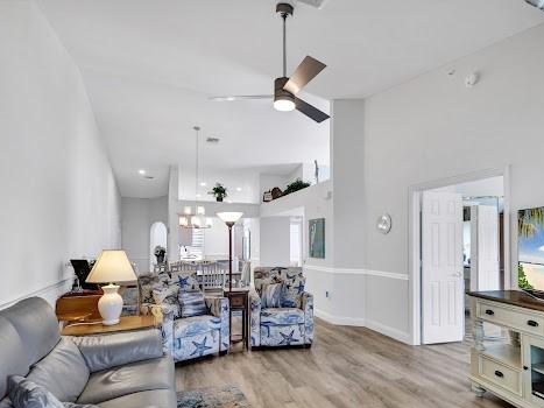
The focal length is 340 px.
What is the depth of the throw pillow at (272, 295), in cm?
447.3
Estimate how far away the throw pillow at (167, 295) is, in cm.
388.1
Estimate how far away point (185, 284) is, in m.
4.090
